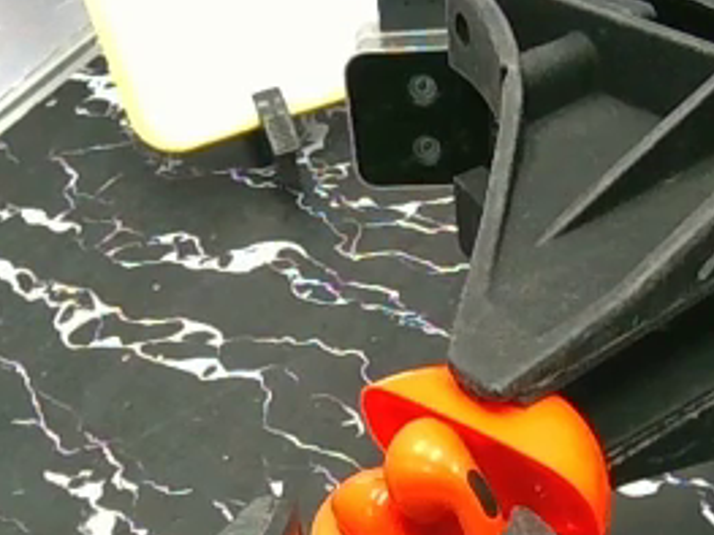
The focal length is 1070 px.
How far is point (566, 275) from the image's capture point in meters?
0.17

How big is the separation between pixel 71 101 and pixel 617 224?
43.8cm

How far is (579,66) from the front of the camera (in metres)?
0.22

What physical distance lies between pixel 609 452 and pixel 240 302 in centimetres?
28.6

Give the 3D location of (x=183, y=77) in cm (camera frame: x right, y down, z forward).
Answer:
(-7.6, -8.3, 48.8)

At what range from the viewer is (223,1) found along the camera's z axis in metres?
0.50

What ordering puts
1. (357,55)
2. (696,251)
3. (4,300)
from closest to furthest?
(696,251) → (357,55) → (4,300)

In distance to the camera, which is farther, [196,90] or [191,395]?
[196,90]

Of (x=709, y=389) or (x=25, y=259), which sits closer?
(x=709, y=389)

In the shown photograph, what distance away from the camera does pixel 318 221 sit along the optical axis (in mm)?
478

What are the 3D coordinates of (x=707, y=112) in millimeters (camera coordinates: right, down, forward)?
(62, -27, 191)

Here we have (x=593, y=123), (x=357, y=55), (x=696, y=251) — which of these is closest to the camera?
(x=696, y=251)

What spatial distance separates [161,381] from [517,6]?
9.60 inches

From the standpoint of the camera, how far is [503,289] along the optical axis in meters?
0.17

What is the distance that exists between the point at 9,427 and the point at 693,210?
1.029 feet

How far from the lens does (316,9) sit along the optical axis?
19.77 inches

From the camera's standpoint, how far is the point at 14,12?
0.60 m

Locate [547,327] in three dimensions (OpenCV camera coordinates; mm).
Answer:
(29, 9, 164)

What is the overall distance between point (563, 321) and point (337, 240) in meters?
0.31

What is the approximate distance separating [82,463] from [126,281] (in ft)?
0.31

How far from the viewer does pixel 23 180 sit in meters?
0.53

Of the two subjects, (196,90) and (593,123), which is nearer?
(593,123)

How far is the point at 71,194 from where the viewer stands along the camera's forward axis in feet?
1.69
